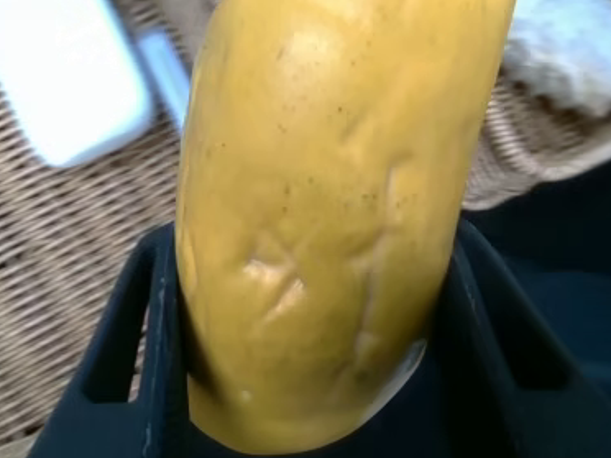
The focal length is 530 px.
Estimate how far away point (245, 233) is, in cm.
8.5
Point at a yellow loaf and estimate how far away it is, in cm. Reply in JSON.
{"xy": [350, 58], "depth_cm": 7.2}
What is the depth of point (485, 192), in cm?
28.2
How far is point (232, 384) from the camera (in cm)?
9.8
